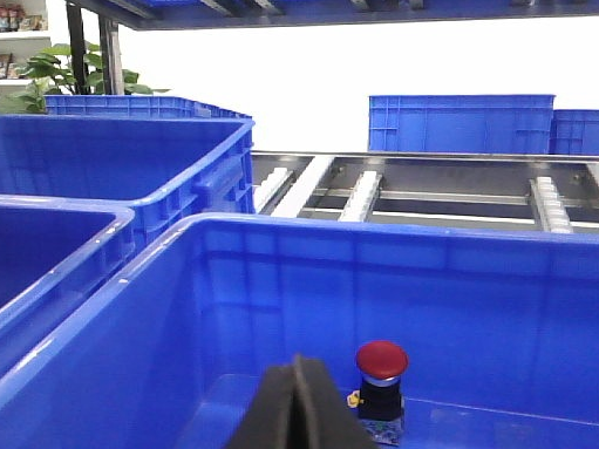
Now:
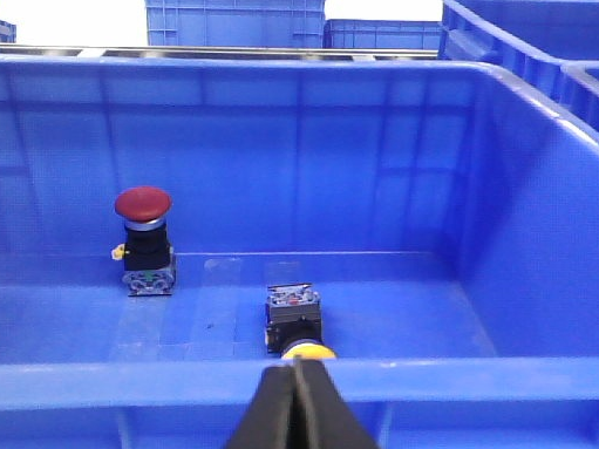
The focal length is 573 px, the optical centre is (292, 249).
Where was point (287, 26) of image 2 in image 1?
[511, 123]
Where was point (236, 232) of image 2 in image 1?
[465, 386]
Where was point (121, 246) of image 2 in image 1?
[356, 393]
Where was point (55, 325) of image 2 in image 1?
out of view
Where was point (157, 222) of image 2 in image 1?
[393, 379]
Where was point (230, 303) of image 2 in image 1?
out of view
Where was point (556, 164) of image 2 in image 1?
out of view
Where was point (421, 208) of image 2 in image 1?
out of view
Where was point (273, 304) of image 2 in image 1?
out of view
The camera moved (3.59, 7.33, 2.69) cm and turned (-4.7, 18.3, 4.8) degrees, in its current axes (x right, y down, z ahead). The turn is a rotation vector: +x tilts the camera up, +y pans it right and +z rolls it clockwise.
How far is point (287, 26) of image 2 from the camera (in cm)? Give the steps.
Match in image 1: (511, 123)
Lens distortion: small
Without the rotation = (511, 123) rotated by (4.7, -18.3, -4.8) degrees = (308, 72)
Shift in y = 72 − 26 = 46 px
Pixels from centre = 72 − 249 = -177 px
Depth = (focal length × move down − pixels from centre × move ahead) / shift = (573 × 7.33 − (-177) × 2.69) / 46 = (4200.09 − (-476.13)) / 46 = 4676.22 / 46 = 101.7 cm
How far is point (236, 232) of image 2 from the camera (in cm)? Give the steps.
Match in image 1: (465, 386)
Lens distortion: small
Without the rotation = (465, 386) rotated by (4.7, -18.3, -4.8) degrees = (284, 325)
Shift in y = 325 − 232 = 93 px
Pixels from centre = 325 − 249 = 76 px
Depth = (focal length × move down − pixels from centre × move ahead) / shift = (573 × 7.33 − 76 × 2.69) / 93 = (4200.09 − 204.44) / 93 = 3995.65 / 93 = 43.0 cm
